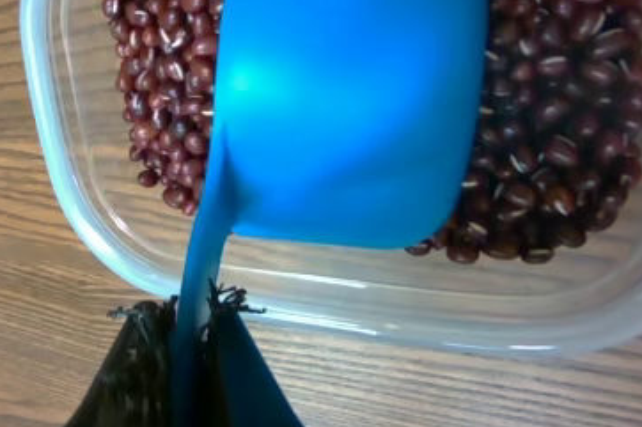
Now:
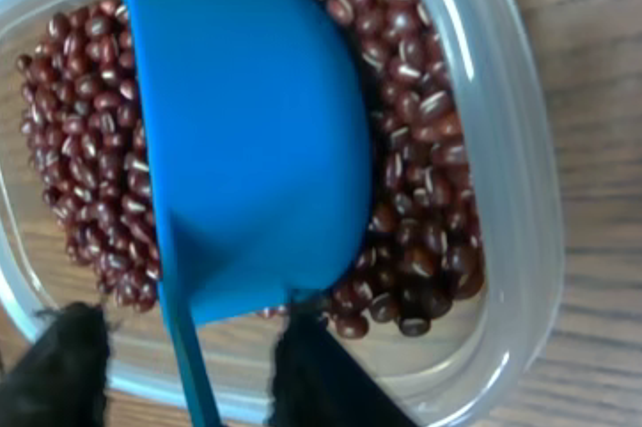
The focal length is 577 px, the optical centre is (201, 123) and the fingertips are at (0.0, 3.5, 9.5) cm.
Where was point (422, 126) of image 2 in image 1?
[594, 70]
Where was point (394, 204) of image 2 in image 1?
[539, 147]
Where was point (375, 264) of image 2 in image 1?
[495, 204]
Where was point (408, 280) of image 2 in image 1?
[539, 218]
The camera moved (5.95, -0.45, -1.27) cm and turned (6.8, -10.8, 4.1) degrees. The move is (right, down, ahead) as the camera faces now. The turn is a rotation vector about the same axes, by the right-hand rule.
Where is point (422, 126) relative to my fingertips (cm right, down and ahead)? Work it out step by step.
Match in image 1: (594, 70)
Lens distortion: small
With the camera's turn undone = (594, 70) rotated by (-6.8, 10.8, -4.1) degrees = (772, 99)
Shift in x = 772 - 422 = 350 px
Pixels from centre = 772 - 201 = 571 px
Depth = (focal length * move right - pixels from centre * move ahead) / shift = (577 * 5.95 - 571 * (-1.27)) / 350 = (3433.15 - (-725.17)) / 350 = 4158.32 / 350 = 11.9 cm
Right of the camera = (x - centre x) * depth / focal length = (422 - 201) * 11.9 / 577 = 4.6 cm
Down from the camera = (y - centre y) * depth / focal length = (126 - 123) * 11.9 / 577 = 0.1 cm
Offset = (right, down, depth) - fingertips = (4.6, 0.1, 11.9) - (0.0, 3.5, 9.5) = (4.6, -3.4, 2.4) cm
Would closing now pinch that exact spot? no
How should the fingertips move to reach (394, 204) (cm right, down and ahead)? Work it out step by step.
Match in image 1: (539, 147)
Lens distortion: small
With the camera's turn undone = (539, 147) rotated by (-6.8, 10.8, -4.1) degrees = (714, 193)
Shift in x = 714 - 394 = 320 px
Pixels from centre = 714 - 201 = 513 px
Depth = (focal length * move right - pixels from centre * move ahead) / shift = (577 * 5.95 - 513 * (-1.27)) / 320 = (3433.15 - (-651.51)) / 320 = 4084.66 / 320 = 12.8 cm
Right of the camera = (x - centre x) * depth / focal length = (394 - 201) * 12.8 / 577 = 4.3 cm
Down from the camera = (y - centre y) * depth / focal length = (204 - 123) * 12.8 / 577 = 1.8 cm
Offset = (right, down, depth) - fingertips = (4.3, 1.8, 12.8) - (0.0, 3.5, 9.5) = (4.3, -1.7, 3.3) cm
Would closing now pinch that exact spot? no
